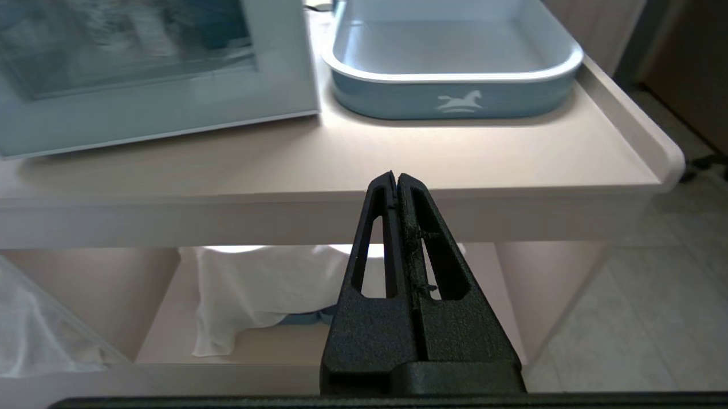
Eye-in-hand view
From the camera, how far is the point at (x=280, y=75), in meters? Somewhere near 0.429 m.
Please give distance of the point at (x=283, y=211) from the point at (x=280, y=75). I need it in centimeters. Straight line: 15.6 cm.
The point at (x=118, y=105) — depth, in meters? Its depth is about 0.440 m.
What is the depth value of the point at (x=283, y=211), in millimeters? I'd say 419 mm.
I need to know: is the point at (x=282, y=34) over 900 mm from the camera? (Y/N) N
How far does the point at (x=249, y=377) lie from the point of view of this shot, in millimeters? It's about 807 mm away.
